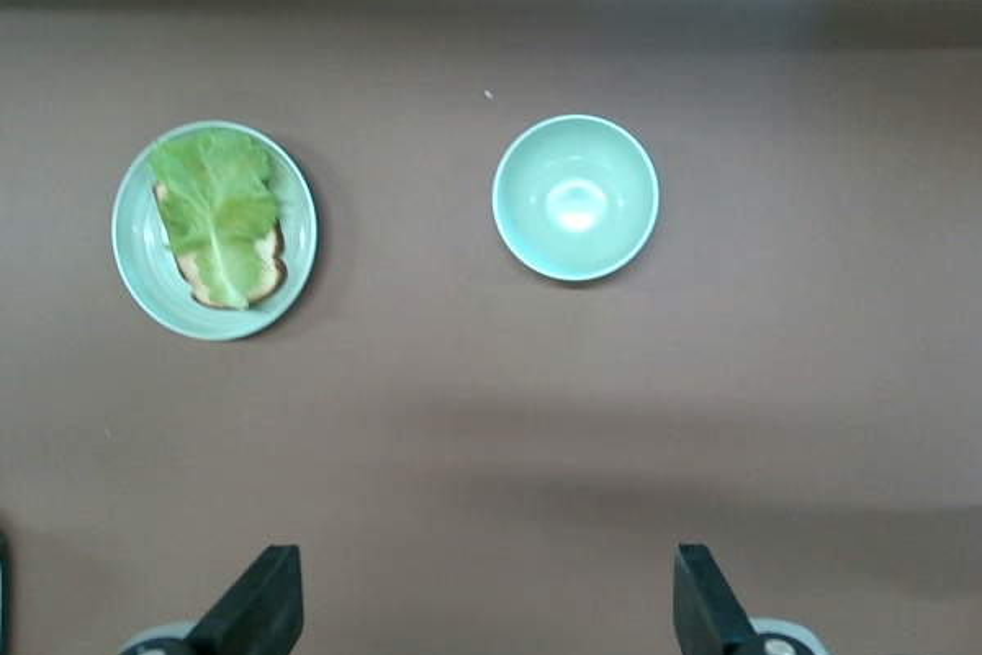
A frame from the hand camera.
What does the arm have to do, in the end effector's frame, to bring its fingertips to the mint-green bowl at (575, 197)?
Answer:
5.0 centimeters right, 13.3 centimeters up and 40.8 centimeters forward
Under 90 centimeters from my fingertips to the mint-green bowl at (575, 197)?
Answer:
yep
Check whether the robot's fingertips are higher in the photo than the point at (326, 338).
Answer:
nope
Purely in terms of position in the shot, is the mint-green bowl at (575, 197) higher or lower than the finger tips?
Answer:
higher
